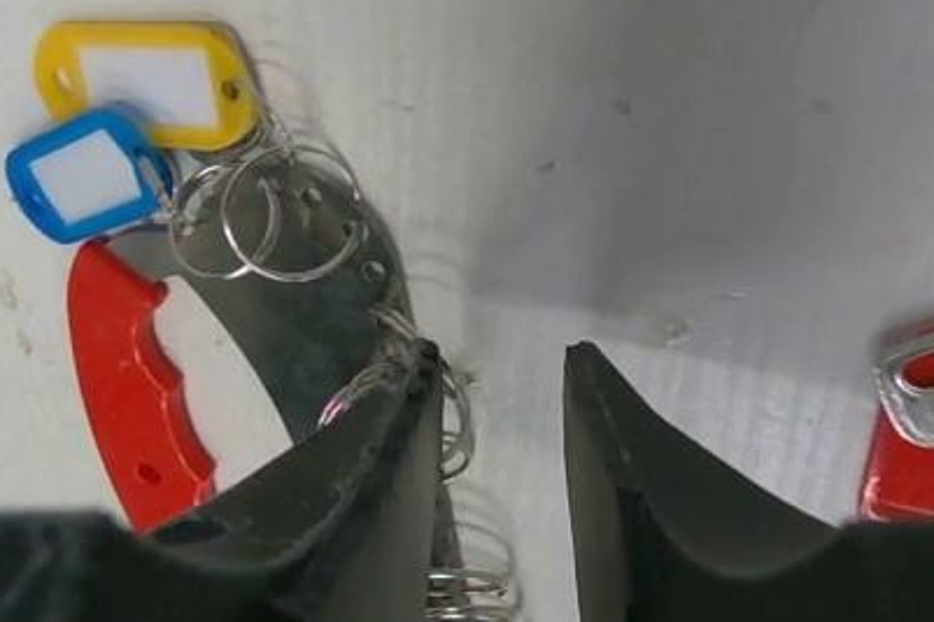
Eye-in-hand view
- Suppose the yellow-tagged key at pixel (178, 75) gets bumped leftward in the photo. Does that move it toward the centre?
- no
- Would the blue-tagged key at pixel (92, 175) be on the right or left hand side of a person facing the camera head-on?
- right
